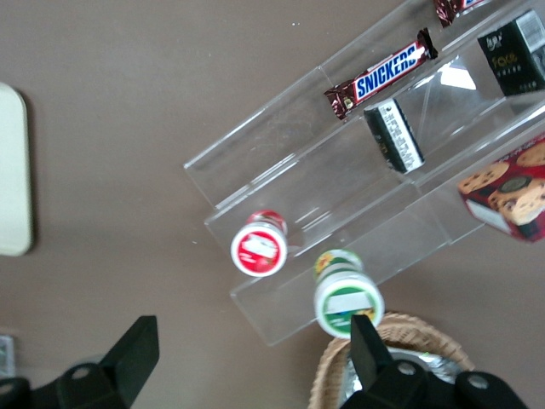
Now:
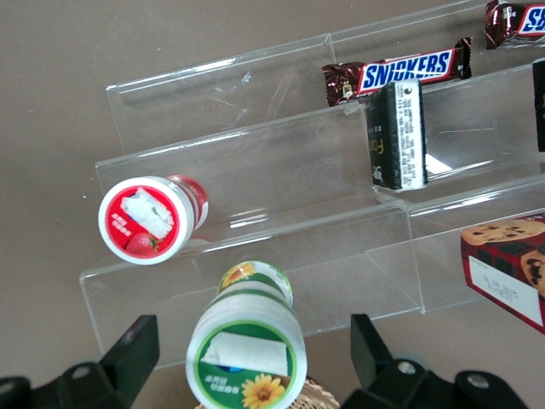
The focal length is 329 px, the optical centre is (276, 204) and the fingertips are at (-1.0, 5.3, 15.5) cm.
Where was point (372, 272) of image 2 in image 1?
[407, 230]
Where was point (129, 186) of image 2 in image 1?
[244, 235]
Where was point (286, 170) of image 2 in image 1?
[327, 180]
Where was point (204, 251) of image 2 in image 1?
[297, 255]
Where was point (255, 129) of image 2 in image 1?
[296, 161]
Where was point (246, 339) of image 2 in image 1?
[343, 296]
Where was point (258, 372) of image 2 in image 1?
[356, 310]
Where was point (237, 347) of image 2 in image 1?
[340, 301]
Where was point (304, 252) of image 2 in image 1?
[359, 234]
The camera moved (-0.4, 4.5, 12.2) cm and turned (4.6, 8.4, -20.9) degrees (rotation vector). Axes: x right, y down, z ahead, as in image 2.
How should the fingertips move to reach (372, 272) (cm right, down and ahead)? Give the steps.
In image 1: (407, 230)
Lens distortion: small
With the camera's turn undone = (407, 230) rotated by (-4.6, -8.4, 20.9) degrees = (335, 290)
Disparity in x = 335 − 372 = -37 px
Pixels from centre = 335 − 276 = 59 px
Depth = (focal length × move right − pixels from centre × move ahead) / disparity = (329 × (-0.4) − 59 × 12.2) / (-37) = (-131.6 − 719.8) / (-37) = -851.4 / (-37) = 23.0 cm
Right of the camera = (x − centre x) × depth / focal length = (372 − 276) × 23.0 / 329 = 6.7 cm
Down from the camera = (y − centre y) × depth / focal length = (272 − 204) × 23.0 / 329 = 4.8 cm
Offset = (right, down, depth) − fingertips = (6.7, 4.8, 23.0) − (-1.0, 5.3, 15.5) = (7.7, -0.5, 7.5) cm
Would the fingertips close on that exact spot? no
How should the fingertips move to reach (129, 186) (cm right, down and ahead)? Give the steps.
In image 1: (244, 235)
Lens distortion: small
With the camera's turn undone = (244, 235) rotated by (-4.6, -8.4, 20.9) degrees = (180, 240)
Disparity in y = 240 − 186 = 54 px
Pixels from centre = 240 − 204 = 36 px
Depth = (focal length × move down − pixels from centre × move ahead) / disparity = (329 × 4.5 − 36 × 12.2) / 54 = (1480.5 − 439.2) / 54 = 1041.3 / 54 = 19.3 cm
Right of the camera = (x − centre x) × depth / focal length = (129 − 276) × 19.3 / 329 = -8.6 cm
Down from the camera = (y − centre y) × depth / focal length = (186 − 204) × 19.3 / 329 = -1.1 cm
Offset = (right, down, depth) − fingertips = (-8.6, -1.1, 19.3) − (-1.0, 5.3, 15.5) = (-7.6, -6.4, 3.8) cm
Would the fingertips close on that exact spot? no
